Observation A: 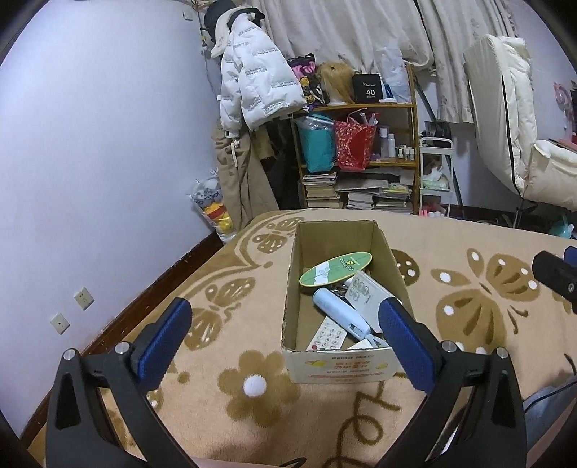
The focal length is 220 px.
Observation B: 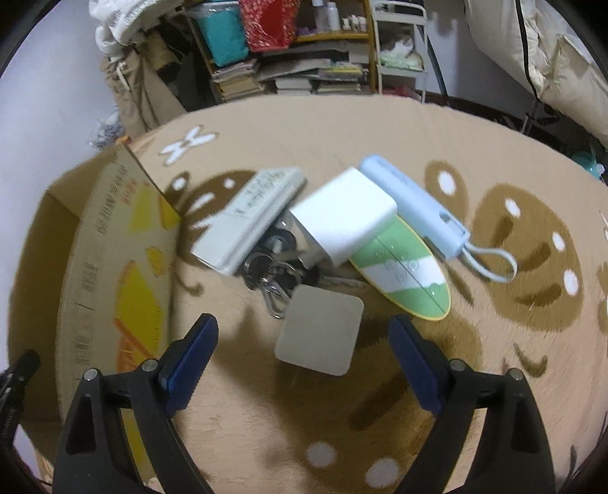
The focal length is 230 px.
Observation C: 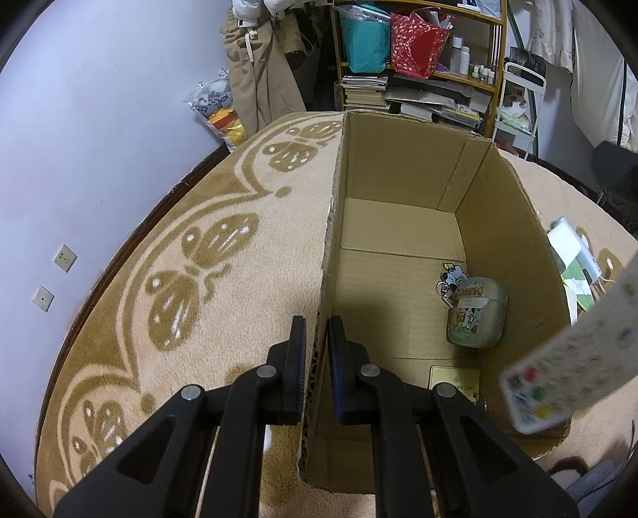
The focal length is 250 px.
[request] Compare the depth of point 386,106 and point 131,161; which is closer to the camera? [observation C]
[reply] point 131,161
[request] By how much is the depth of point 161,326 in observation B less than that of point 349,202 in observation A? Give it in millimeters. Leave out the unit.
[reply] 1114
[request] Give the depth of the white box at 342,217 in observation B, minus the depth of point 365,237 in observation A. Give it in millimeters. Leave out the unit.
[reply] -232
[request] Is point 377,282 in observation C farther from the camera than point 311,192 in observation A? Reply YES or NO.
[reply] NO
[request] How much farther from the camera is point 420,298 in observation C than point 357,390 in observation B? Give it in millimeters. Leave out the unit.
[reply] 74
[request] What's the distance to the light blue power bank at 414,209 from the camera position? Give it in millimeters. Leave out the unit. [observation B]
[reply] 160
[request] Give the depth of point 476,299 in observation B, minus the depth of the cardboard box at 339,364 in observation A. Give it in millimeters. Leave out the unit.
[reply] -63
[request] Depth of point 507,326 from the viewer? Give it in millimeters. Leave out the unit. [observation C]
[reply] 141
